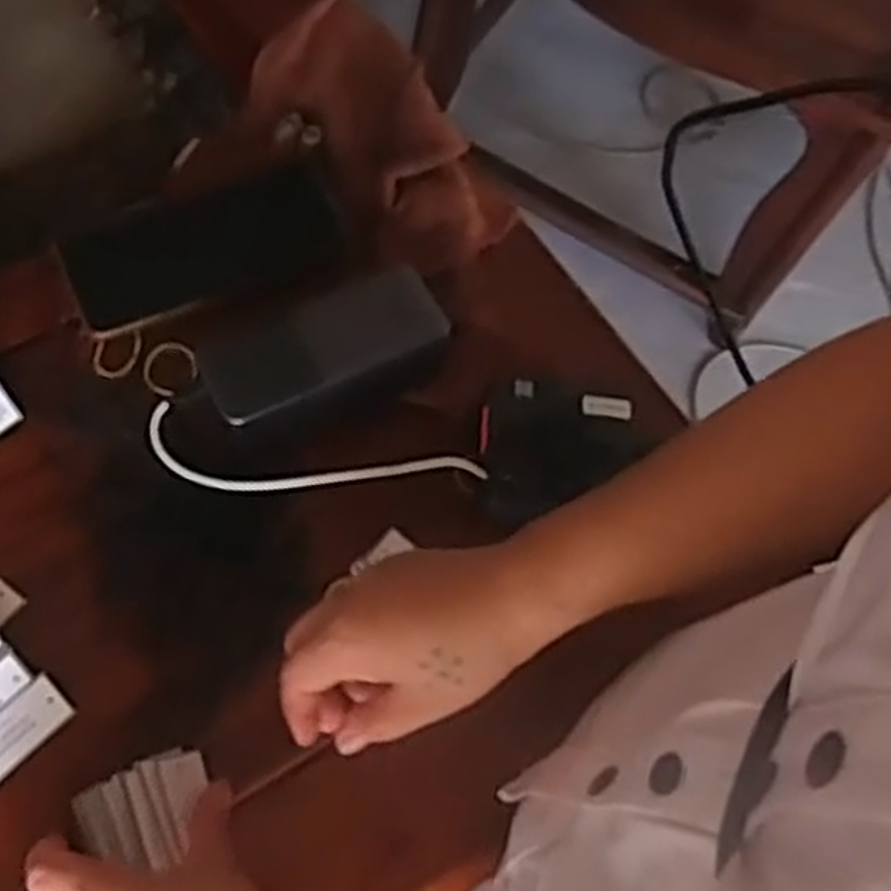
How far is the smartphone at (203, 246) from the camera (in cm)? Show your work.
Opposite edges: (72, 294), (339, 211)
True size across the view ~ 16.8 cm
Size in pixels = sqrt((339 - 72)**2 + (294 - 211)**2) = 280 px
Focal length ~ 1100 px
Distance from the camera = focal length * true size / size in pixels = 1100 * 16.8 / 280 = 66.0 cm
